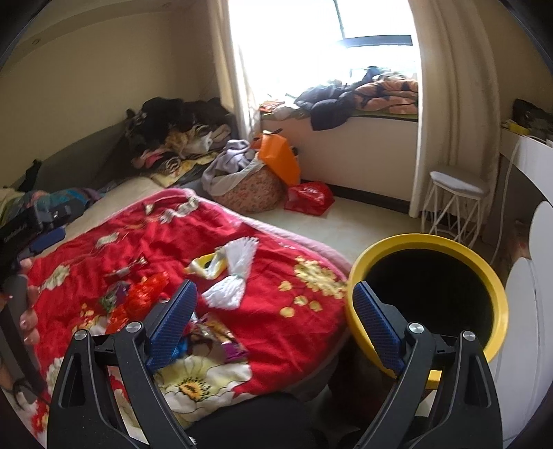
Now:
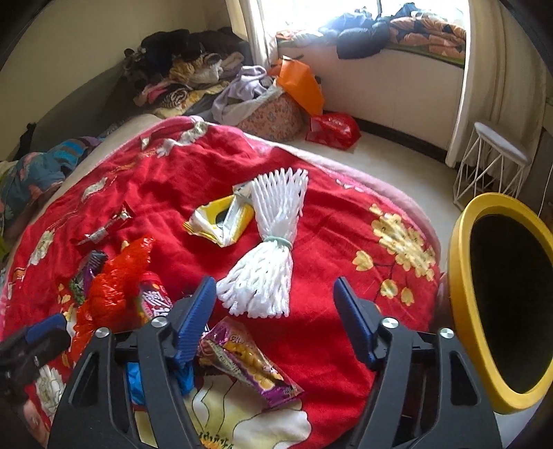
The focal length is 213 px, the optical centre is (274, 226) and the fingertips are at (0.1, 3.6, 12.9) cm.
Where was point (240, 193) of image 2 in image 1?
[219, 252]
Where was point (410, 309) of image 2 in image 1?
[318, 313]
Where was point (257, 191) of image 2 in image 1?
[228, 250]
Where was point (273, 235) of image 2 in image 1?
[235, 272]
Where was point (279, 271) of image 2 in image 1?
[235, 288]
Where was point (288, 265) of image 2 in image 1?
[241, 287]
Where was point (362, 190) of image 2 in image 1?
[295, 248]
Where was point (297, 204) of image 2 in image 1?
[249, 257]
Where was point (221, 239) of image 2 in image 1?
[207, 275]
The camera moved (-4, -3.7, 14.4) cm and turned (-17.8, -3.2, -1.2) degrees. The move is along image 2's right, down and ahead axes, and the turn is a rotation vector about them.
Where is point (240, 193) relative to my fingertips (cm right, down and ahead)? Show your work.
Match in image 1: (219, 252)
Lens distortion: small
Corrected for the turn = (219, 252) rotated by (17.8, 3.2, 1.2) degrees = (231, 184)
Parallax in x = 231 - 240 = -9 px, too small to triangulate
Depth by eye ~ 22.0 cm
Right of the camera = (x - centre x) * depth / focal length = (240 - 274) * 22.0 / 213 = -3.5 cm
Down from the camera = (y - centre y) * depth / focal length = (193 - 226) * 22.0 / 213 = -3.4 cm
From the fingertips = (right, down, depth) - fingertips = (-3.5, -3.4, 22.0) - (0.1, 3.6, 12.9) = (-3.6, -7.0, 9.1) cm
Between the fingers? no
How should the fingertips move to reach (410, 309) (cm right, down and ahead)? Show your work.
Match in image 1: (318, 313)
Lens distortion: too large to triangulate
Depth by eye ~ 14.0 cm
Right of the camera ~ 11.3 cm
Down from the camera ~ 6.9 cm
From the fingertips = (right, down, depth) - fingertips = (11.3, 6.9, 14.0) - (0.1, 3.6, 12.9) = (11.2, 3.3, 1.1) cm
Between the fingers? no
